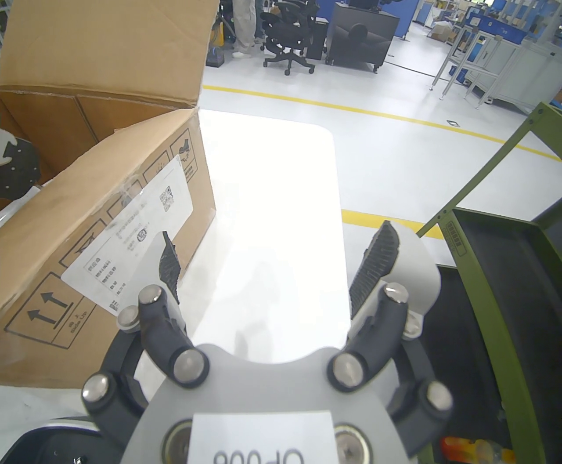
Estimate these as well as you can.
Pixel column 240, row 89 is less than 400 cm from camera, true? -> yes
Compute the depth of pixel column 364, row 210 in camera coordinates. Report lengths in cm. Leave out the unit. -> 121.4
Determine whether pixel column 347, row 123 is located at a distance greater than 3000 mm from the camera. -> no
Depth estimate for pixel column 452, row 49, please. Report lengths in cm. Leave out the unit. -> 213.4
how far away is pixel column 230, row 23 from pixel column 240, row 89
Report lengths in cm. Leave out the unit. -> 129.4
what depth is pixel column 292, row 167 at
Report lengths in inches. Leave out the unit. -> 16.2
